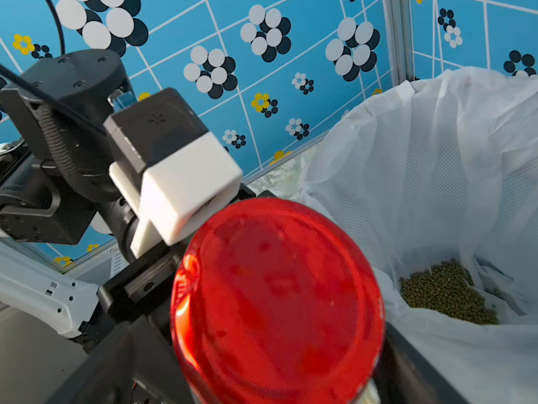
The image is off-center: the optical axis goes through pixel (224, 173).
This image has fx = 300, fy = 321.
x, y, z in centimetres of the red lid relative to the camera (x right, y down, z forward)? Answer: (0.9, 3.5, 7.8)
